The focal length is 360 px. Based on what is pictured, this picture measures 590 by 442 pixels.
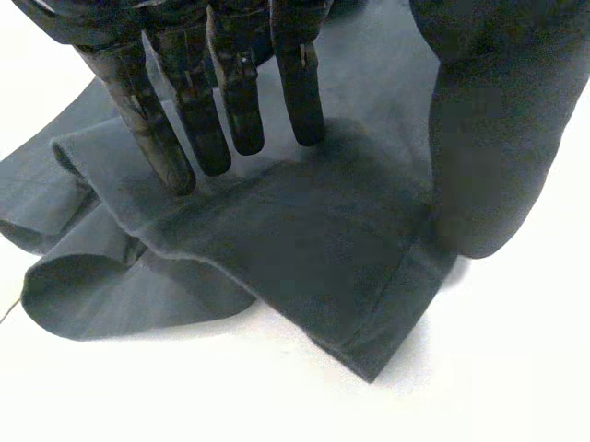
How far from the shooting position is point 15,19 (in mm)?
519

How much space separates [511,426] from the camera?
0.192 meters

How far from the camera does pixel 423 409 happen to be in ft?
0.667

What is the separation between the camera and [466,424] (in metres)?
0.196

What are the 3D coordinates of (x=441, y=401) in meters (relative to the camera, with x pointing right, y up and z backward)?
(0.082, -0.101, -0.203)

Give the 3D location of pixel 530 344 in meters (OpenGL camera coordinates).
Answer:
(0.137, -0.071, -0.209)

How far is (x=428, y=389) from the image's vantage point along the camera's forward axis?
0.208 metres

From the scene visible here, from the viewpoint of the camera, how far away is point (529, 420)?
0.192 metres

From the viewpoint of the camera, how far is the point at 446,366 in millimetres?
211

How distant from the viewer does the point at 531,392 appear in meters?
0.198
